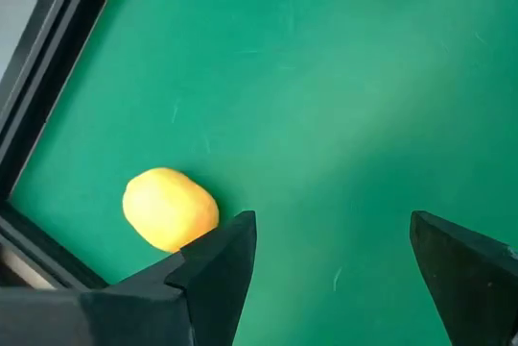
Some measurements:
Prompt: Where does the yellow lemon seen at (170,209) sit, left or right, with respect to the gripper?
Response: left

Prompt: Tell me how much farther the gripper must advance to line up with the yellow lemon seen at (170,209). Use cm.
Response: Something like 9.1 cm.

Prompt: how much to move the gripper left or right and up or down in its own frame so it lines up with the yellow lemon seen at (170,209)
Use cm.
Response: Move 10.2 cm to the left and 3.6 cm down.

